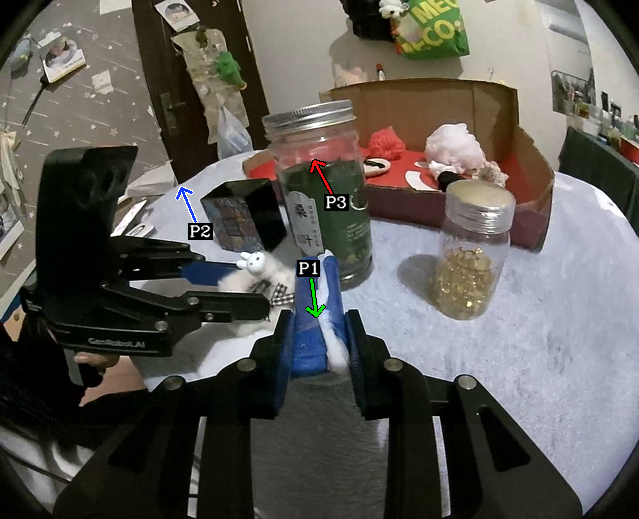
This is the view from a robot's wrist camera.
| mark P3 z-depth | 13 centimeters |
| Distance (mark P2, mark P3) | 56 centimeters |
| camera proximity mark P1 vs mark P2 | Mark P1 |
